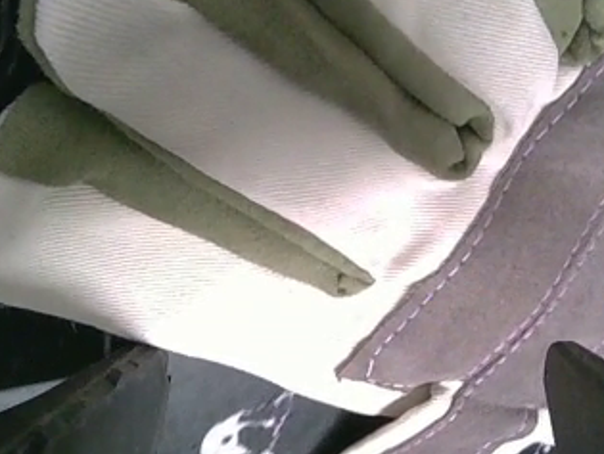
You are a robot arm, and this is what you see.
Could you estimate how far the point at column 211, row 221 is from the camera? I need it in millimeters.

The distance from the camera to the point at column 211, row 221 is 122 millimeters.

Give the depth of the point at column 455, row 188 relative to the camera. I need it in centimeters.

In this image, the depth of the point at column 455, row 188 is roughly 13.9 centimeters.

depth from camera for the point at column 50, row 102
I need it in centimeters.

The estimated depth of the point at column 50, row 102 from the camera is 10.9 centimeters.

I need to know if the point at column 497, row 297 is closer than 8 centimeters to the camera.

Nope

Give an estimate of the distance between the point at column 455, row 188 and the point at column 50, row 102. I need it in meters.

In the real scene, the point at column 455, row 188 and the point at column 50, row 102 are separated by 0.071 meters, point to point.

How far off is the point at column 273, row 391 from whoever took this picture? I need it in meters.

Measured from the camera, the point at column 273, row 391 is 0.177 meters away.

